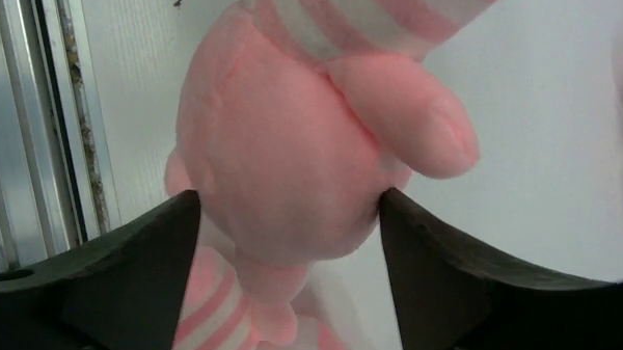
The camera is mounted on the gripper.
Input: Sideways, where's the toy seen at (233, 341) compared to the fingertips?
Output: Around 4.0 cm to the left.
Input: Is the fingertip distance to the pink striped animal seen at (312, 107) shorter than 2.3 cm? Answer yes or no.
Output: no
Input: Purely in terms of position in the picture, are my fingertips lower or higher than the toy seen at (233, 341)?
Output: In the picture, the fingertips appear higher than the toy seen at (233, 341).
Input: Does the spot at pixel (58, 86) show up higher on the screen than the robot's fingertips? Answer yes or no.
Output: Yes.
